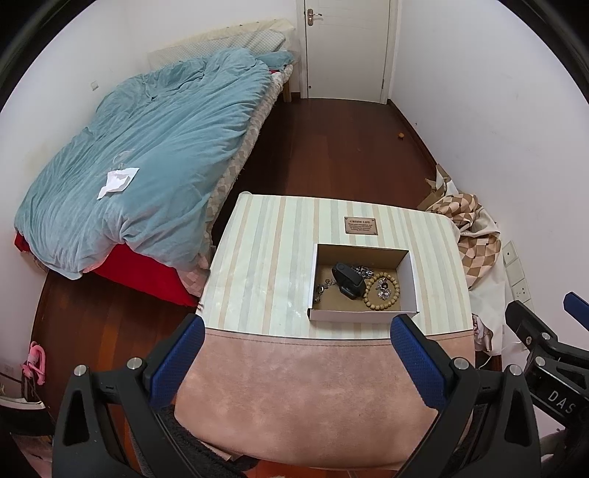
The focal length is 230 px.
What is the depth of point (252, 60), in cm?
108.0
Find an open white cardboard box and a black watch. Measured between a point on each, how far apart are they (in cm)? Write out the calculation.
Open white cardboard box: pixel (412, 279), depth ≈ 35.0 cm
Black watch: pixel (347, 281), depth ≈ 38.6 cm
Gap across the image ≈ 11.0 cm
Depth gap = 38.6 − 35.0 = 3.6 cm
Distance = √(gap across the image² + depth gap²) = √(11.0² + 3.6²) = 11.6 cm
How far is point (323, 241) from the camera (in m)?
0.482
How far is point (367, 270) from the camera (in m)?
0.432
